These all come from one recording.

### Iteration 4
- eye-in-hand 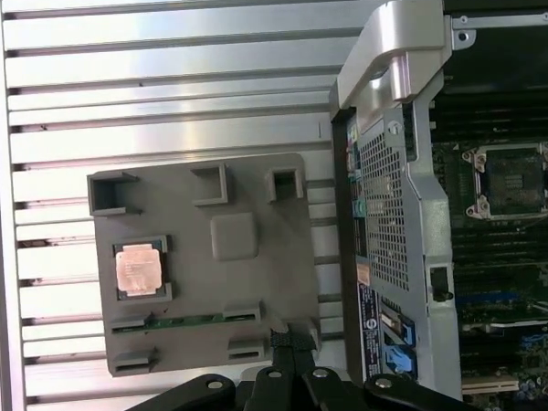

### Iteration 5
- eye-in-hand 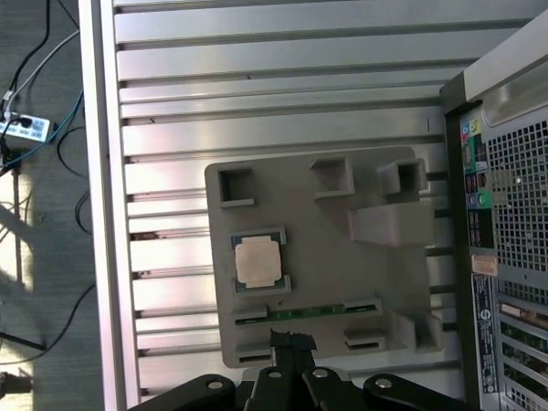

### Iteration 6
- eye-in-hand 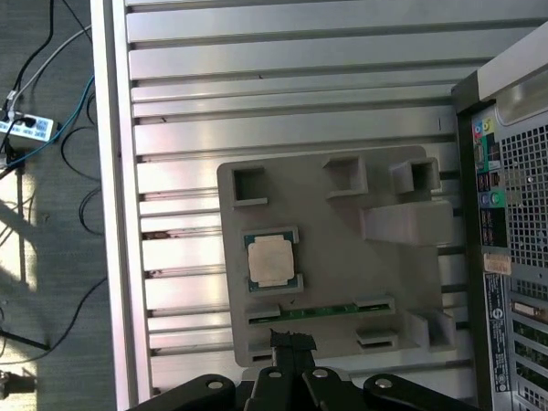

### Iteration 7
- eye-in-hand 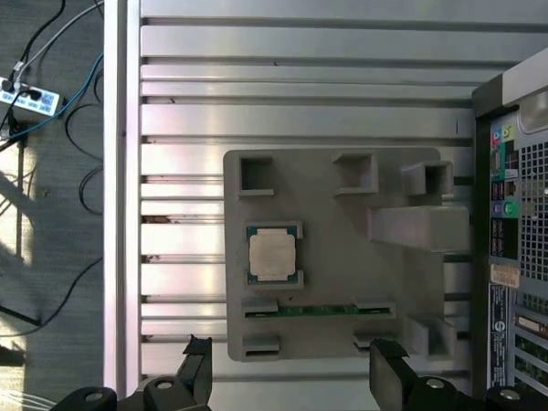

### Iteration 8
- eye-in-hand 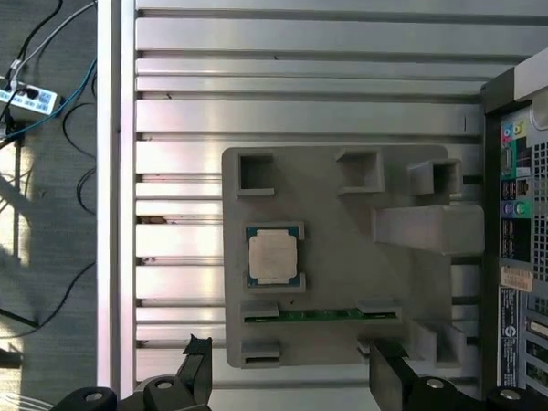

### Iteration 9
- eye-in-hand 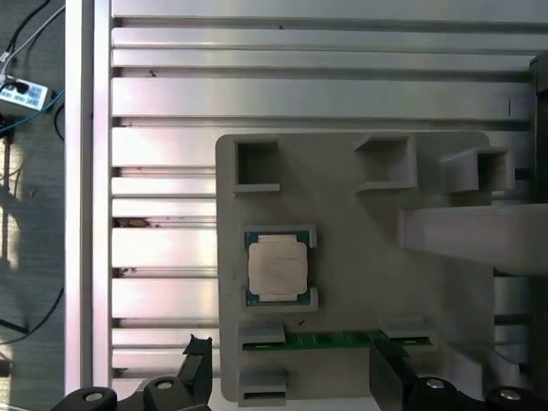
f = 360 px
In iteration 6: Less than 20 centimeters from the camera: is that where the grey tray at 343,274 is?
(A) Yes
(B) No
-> B
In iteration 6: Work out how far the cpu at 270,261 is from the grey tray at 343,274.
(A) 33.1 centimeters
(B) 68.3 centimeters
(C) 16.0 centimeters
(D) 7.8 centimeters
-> D
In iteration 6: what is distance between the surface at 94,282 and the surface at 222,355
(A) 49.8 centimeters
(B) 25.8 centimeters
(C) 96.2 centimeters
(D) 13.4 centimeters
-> C
